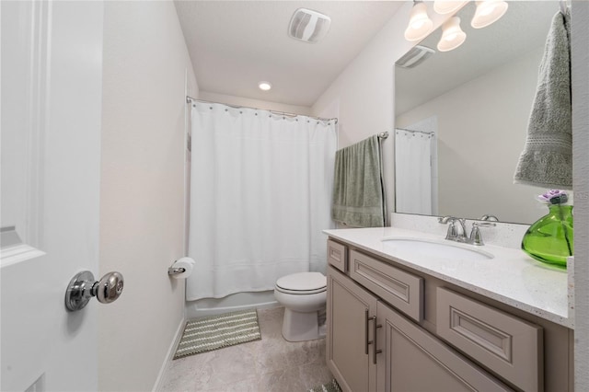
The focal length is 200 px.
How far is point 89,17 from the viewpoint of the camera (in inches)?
14.8

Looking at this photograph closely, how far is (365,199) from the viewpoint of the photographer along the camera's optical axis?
59.4 inches

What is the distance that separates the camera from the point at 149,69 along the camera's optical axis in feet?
3.09

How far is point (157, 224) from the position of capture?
107 cm

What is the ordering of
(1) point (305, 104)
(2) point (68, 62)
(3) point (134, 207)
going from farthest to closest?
(1) point (305, 104), (3) point (134, 207), (2) point (68, 62)

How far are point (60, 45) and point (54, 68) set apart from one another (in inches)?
1.6

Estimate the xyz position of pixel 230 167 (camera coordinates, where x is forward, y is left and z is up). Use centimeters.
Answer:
(185, 58, 25)

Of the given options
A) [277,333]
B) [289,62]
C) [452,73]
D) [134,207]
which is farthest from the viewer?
[289,62]

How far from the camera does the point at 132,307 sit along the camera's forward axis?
0.80m

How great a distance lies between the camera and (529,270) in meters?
0.57

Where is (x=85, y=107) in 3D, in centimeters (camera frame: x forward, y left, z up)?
(36, 37, 16)

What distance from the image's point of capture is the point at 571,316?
0.33 meters

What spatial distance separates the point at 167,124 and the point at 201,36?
0.90 metres

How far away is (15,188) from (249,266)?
69.5 inches

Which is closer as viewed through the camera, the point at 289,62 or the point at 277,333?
the point at 277,333

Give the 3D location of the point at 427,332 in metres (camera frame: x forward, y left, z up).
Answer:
(0.59, -0.39, -0.40)

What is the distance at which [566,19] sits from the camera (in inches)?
19.5

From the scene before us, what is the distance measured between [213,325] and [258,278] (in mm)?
486

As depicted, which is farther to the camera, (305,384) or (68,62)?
(305,384)

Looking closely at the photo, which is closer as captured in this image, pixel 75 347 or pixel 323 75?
pixel 75 347

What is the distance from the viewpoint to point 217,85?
224cm

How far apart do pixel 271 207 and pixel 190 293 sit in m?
0.99

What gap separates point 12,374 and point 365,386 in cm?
102
